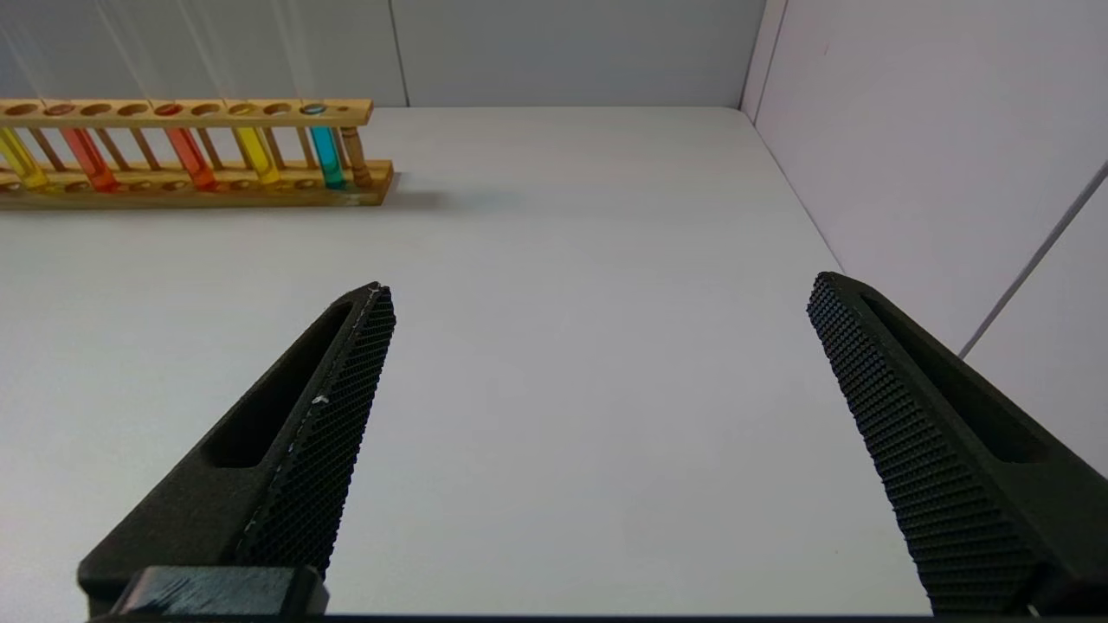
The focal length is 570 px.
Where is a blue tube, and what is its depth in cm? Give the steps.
Position in the image: (325, 157)
Opposite edges: (320, 126), (336, 188)
Span in pixels = √((336 − 320)² + (188 − 126)²) = 64 px
Real span ≈ 5.6 cm
Distance = focal length × real span / span in pixels = 570 × 5.6 / 64 = 49.9 cm
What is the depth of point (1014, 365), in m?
0.303
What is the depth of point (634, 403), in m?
0.345
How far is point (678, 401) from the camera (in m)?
0.350
